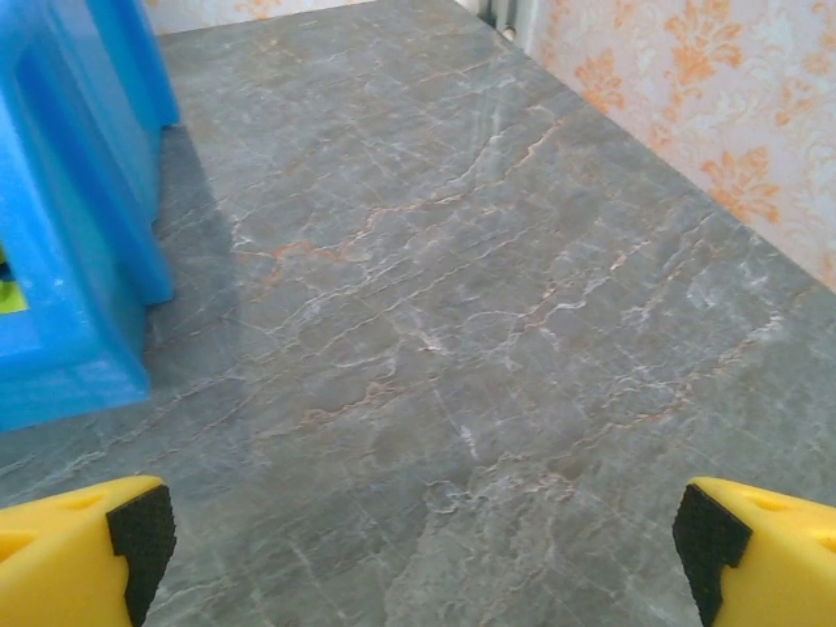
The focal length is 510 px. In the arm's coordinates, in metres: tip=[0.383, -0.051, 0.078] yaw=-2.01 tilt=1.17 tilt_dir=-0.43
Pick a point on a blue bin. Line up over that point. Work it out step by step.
Blue bin: pixel (99, 214)
Spot straight below the gripper: (428, 585)
Gap right in the image ~ -0.103 m
Gap up in the image ~ 0.094 m
Image right, in the arm's axes = (cos(yaw), sin(yaw)) = (cos(-2.01), sin(-2.01)) = (-0.425, -0.905)
Image up, in the arm's axes = (-sin(yaw), cos(yaw)) = (0.905, -0.425)
Move = gap right * image right + gap up * image up = -0.103 * (-0.425, -0.905) + 0.094 * (0.905, -0.425) = (0.129, 0.053) m
New position = tip + move = (0.383, -0.051) + (0.129, 0.053) = (0.512, 0.002) m
Length of the move = sqrt(0.129**2 + 0.053**2) = 0.139 m
Lined up already (within 0.02 m)? 0.139 >= 0.02, so no
